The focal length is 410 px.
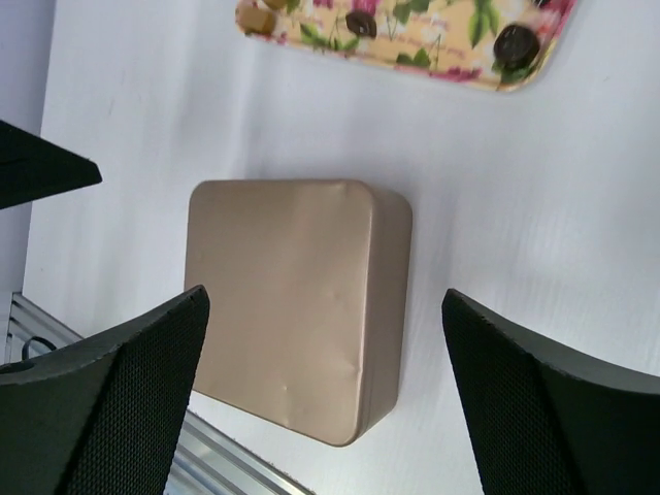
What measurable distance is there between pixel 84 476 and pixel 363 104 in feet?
1.036

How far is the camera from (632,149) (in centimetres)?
24.0

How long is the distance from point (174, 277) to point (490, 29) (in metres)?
0.391

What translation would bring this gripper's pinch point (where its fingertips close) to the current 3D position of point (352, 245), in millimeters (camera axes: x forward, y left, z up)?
(117, -16, 19)

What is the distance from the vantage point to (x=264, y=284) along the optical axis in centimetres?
30.4

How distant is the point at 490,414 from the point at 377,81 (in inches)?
11.36

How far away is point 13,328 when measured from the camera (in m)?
0.686

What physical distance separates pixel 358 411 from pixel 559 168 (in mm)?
206

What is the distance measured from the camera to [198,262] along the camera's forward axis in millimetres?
343

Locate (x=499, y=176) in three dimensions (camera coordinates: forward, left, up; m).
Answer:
(0.280, -0.117, 0.049)

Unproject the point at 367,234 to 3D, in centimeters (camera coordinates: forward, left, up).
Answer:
(26.1, -2.3, 0.8)

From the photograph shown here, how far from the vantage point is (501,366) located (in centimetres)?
9.6

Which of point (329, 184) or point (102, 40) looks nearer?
point (329, 184)

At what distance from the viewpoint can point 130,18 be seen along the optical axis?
1.693ft

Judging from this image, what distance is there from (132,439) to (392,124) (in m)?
0.288

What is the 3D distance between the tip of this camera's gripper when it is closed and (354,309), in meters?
0.119

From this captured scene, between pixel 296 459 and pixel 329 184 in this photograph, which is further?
pixel 296 459

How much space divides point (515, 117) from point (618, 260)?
4.46 inches

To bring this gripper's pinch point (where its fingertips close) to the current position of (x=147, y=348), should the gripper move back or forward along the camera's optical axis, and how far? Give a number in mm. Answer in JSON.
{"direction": "back", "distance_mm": 51}

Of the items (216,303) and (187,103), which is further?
(187,103)

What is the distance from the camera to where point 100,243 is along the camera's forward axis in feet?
1.791

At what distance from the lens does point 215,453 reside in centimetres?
42.8

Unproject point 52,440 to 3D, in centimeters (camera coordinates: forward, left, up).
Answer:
(6.6, 4.6, -3.2)

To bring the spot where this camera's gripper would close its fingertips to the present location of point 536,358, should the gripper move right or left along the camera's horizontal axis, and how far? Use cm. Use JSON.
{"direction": "right", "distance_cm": 4.5}

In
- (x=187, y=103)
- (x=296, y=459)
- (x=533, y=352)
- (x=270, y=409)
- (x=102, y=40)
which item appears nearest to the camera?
(x=533, y=352)

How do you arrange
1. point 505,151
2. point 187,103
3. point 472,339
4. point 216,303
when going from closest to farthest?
point 472,339
point 505,151
point 216,303
point 187,103

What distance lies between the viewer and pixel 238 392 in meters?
0.316
